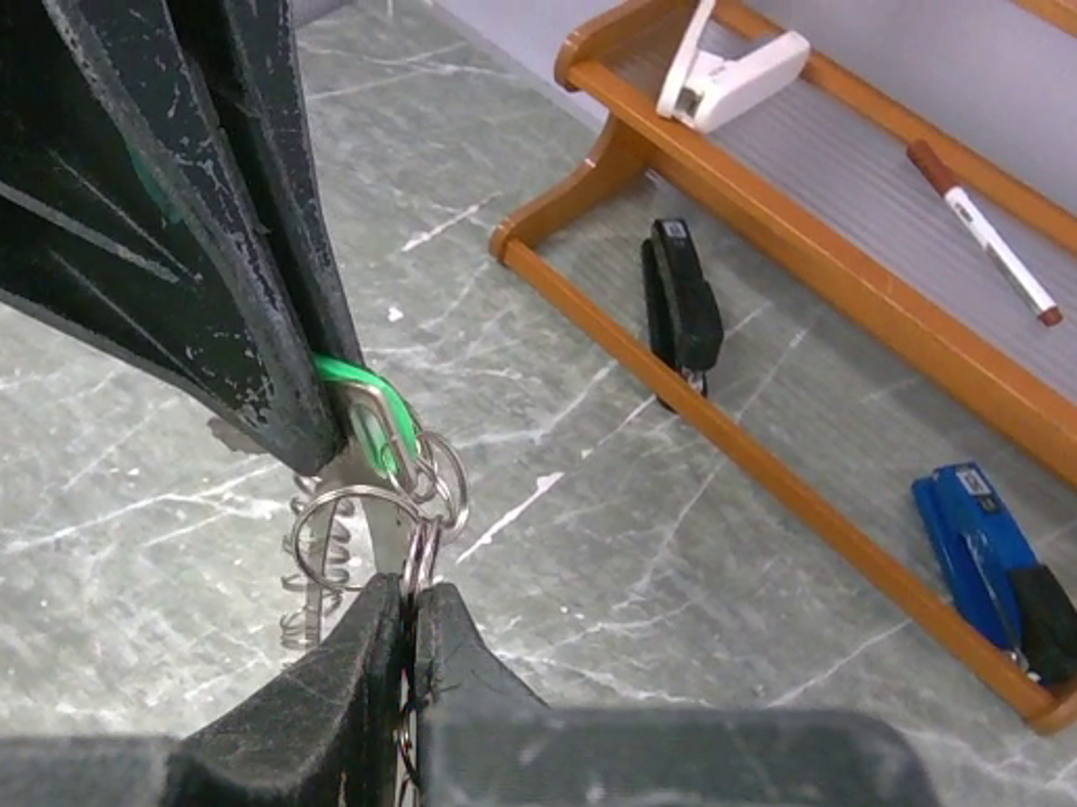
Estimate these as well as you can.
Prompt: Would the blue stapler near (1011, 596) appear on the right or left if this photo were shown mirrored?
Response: left

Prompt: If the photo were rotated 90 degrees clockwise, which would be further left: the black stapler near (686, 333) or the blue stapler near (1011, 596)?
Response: the blue stapler

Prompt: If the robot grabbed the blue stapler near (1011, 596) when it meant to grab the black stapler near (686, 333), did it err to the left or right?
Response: right

